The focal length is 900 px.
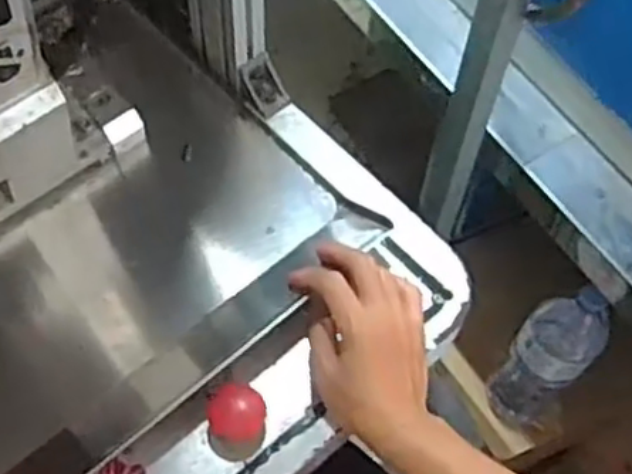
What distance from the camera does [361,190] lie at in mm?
711

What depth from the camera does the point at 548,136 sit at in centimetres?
90.1

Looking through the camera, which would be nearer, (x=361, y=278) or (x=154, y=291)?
(x=361, y=278)

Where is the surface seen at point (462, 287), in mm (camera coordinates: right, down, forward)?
(109, 38, 669)

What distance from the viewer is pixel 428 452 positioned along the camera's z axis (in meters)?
0.561

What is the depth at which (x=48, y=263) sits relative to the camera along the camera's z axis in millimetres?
740

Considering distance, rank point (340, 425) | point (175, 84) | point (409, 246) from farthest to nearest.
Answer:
point (175, 84), point (409, 246), point (340, 425)

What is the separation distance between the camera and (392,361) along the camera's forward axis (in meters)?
0.594

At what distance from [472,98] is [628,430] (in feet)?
2.862

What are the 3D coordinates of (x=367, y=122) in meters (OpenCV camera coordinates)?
(0.110, -0.247, 1.934)

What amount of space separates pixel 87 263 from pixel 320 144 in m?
0.224

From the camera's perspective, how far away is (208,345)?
79.6 centimetres

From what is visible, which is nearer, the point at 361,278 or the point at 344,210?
the point at 361,278

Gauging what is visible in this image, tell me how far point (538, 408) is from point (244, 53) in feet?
2.304

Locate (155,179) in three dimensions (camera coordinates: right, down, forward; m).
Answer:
(-0.136, -0.049, 0.758)

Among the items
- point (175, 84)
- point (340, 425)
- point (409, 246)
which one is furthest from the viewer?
point (175, 84)

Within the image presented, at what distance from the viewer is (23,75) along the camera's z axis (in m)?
0.559

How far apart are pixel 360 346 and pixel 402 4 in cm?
53.2

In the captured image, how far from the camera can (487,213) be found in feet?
3.947

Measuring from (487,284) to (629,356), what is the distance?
13.98 inches

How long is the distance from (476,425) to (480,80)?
62.2cm

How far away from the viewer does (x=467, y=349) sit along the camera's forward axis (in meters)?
1.256

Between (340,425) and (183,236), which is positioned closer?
(340,425)
